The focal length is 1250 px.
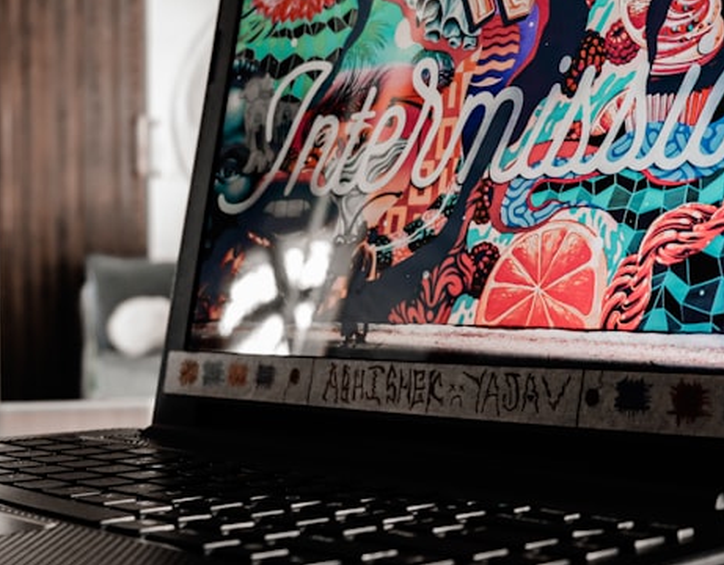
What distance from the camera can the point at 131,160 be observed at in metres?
4.15

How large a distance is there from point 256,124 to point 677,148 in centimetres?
25

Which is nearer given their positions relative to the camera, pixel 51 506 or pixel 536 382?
pixel 51 506

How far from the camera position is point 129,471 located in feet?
1.60

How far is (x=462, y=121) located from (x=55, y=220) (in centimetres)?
367

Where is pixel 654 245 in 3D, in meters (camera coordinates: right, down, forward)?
(0.11, -0.01, 0.47)

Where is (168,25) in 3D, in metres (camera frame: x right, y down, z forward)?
(-0.66, -0.87, 4.18)

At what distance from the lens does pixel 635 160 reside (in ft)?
1.57

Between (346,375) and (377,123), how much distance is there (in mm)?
120

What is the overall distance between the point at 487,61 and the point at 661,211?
116 mm

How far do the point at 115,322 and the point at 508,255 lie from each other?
10.4 ft

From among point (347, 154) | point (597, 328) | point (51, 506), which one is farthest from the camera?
point (347, 154)

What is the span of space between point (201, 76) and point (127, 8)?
0.34m

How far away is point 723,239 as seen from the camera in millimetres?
451

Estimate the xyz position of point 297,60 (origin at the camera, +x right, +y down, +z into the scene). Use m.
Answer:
(-0.03, -0.11, 0.64)

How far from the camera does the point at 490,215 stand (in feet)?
1.72

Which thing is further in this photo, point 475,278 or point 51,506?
point 475,278

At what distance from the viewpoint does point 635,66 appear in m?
0.49

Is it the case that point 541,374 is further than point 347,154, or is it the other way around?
point 347,154

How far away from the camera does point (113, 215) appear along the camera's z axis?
4129 mm

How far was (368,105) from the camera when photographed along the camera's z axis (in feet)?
1.94

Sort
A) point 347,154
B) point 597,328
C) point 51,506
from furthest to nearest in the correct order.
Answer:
point 347,154, point 597,328, point 51,506

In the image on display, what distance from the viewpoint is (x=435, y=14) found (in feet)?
1.88
